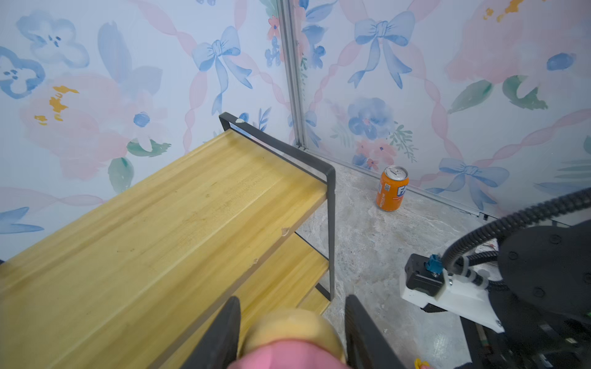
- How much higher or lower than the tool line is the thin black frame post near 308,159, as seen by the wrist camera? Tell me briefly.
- Moving 0.8 inches up aligns it.
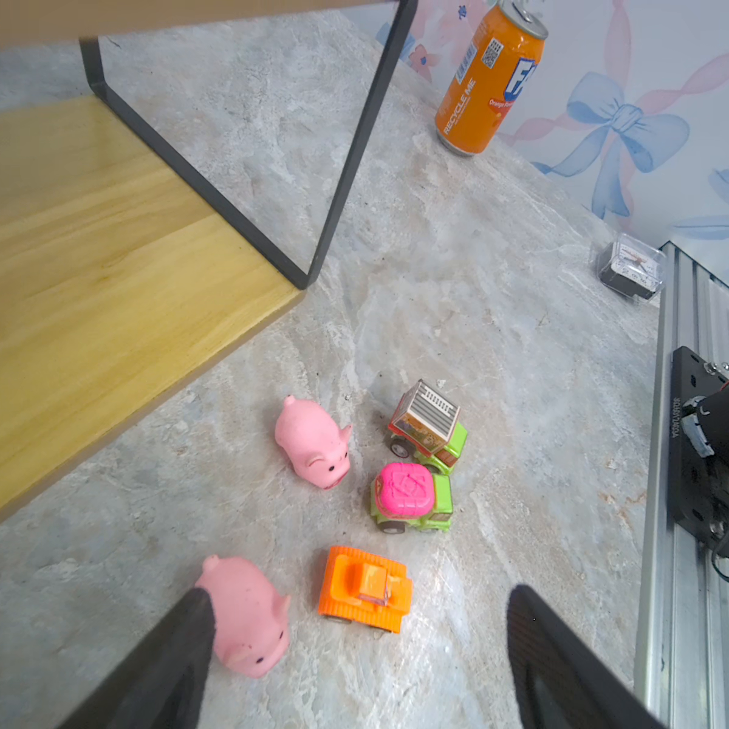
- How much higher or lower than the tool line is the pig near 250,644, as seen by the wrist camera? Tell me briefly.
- Moving 2.9 inches down aligns it.
